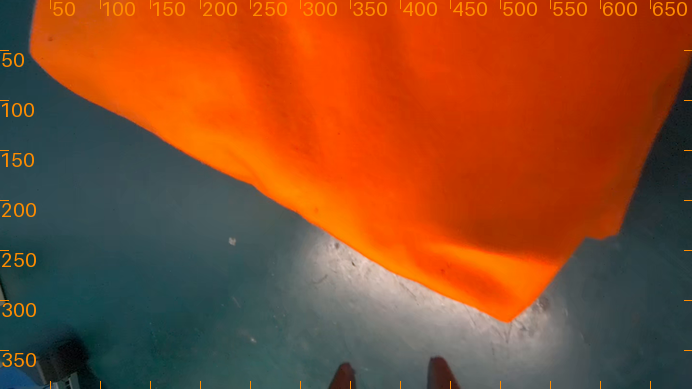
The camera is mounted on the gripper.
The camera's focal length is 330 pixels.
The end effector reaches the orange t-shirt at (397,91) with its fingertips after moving 0.2 inches right, 2.7 inches up and 1.9 inches forward.
